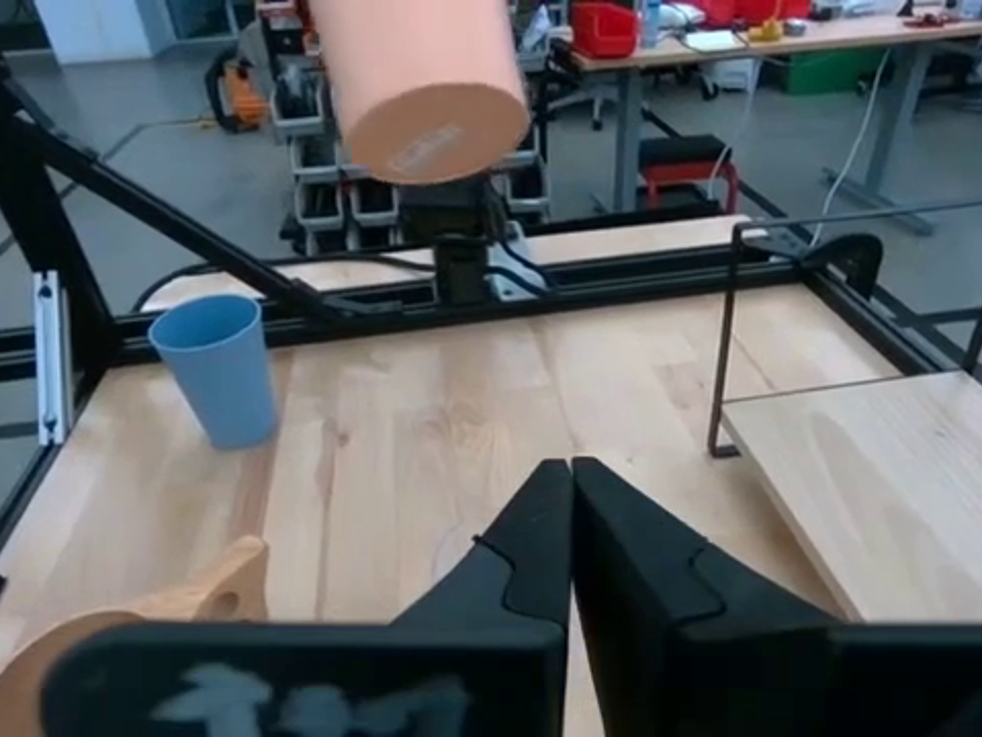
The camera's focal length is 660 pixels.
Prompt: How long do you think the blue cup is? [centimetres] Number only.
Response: 12.0

